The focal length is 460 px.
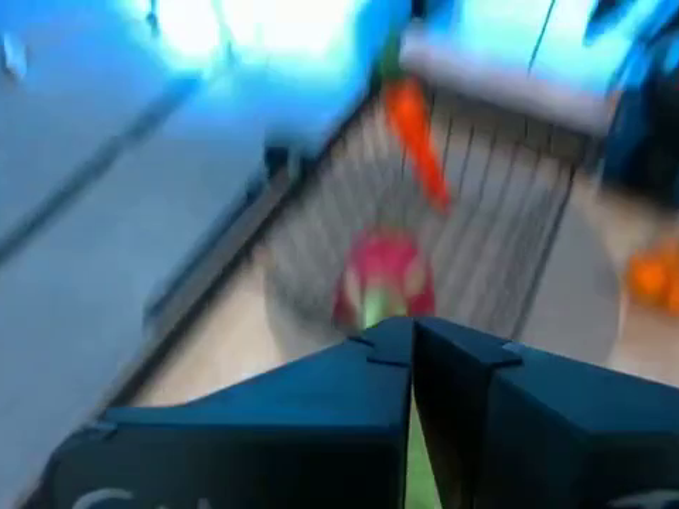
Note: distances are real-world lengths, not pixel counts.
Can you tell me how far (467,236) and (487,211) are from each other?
4.6 centimetres

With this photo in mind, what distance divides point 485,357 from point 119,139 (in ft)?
6.74

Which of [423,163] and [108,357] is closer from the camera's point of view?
[423,163]

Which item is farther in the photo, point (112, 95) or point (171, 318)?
point (112, 95)

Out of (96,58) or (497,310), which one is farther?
(96,58)

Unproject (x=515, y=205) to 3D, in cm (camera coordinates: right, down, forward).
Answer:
(21.2, -5.9, 53.8)

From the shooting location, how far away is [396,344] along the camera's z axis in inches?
3.20

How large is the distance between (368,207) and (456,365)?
0.48 metres

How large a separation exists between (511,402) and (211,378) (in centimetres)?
43.7

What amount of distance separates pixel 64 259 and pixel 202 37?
4.182ft

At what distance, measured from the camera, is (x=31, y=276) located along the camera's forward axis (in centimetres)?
153.6

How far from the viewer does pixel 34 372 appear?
1351 mm

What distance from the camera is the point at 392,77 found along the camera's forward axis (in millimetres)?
652

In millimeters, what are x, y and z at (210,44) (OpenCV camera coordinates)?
(-603, -986, 2191)

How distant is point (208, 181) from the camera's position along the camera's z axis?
170.3cm

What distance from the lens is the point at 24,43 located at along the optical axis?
2.29m

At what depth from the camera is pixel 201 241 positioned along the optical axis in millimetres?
1554

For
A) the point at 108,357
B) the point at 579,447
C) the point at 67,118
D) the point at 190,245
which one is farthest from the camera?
the point at 67,118

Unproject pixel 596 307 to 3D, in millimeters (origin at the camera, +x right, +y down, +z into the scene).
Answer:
(269, 56, 460)

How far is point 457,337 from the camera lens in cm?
8.4

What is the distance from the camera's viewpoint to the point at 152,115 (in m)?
1.93

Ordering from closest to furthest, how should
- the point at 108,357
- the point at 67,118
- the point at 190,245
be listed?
the point at 108,357
the point at 190,245
the point at 67,118

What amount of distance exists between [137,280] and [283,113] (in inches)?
34.26
